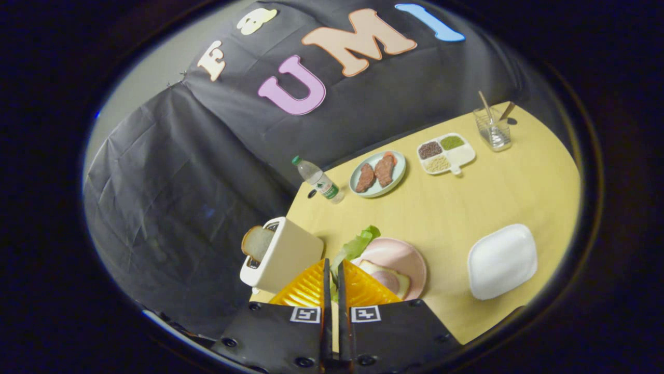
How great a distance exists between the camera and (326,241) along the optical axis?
0.493 meters

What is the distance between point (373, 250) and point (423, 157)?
33.5cm

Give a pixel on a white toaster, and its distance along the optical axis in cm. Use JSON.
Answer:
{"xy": [282, 254], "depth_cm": 35.4}

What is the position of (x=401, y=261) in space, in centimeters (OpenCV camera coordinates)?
(12.8, 15.5, 29.8)

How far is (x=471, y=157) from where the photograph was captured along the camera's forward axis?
1.095ft

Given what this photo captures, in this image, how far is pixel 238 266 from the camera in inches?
27.98

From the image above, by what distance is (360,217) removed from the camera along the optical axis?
18.91 inches

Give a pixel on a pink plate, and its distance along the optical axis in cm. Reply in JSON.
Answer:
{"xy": [402, 257], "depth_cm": 30.2}

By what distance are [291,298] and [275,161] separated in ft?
3.136

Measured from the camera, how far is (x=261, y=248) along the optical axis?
1.096 ft

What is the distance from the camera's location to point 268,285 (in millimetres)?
297

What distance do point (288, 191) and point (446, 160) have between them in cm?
90.6

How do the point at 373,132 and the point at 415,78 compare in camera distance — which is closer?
the point at 415,78

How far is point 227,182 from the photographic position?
0.769 meters

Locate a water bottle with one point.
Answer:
(319,179)

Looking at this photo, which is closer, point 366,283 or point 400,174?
point 366,283

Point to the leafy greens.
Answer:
(358, 244)

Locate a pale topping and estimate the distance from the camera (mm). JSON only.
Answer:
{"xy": [391, 278], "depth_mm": 272}

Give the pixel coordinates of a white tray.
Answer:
[502, 261]

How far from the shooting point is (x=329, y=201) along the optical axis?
64.3 centimetres

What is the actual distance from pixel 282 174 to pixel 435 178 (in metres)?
0.846

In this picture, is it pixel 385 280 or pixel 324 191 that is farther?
pixel 324 191

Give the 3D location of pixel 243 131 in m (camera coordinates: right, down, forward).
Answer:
(-0.520, -0.399, 0.785)
